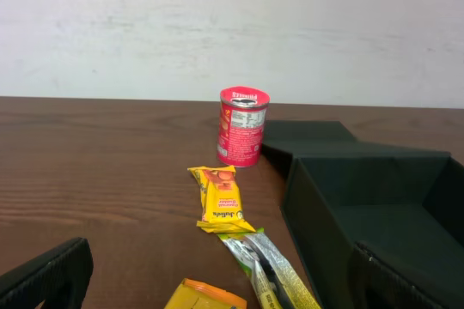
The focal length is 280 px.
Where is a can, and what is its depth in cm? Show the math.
Pixel: (241, 126)
Endpoints: (240, 167), (245, 87)
Size in the image = sqrt((245 - 240)^2 + (167 - 87)^2) = 80 px
True size: about 11.8 cm
Distance from the camera = focal length * true size / size in the image = 280 * 11.8 / 80 = 41.3 cm
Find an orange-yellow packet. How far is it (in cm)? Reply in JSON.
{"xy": [202, 295], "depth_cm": 22.8}
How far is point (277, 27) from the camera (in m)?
0.570
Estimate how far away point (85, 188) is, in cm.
35.8
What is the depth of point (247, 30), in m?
0.569
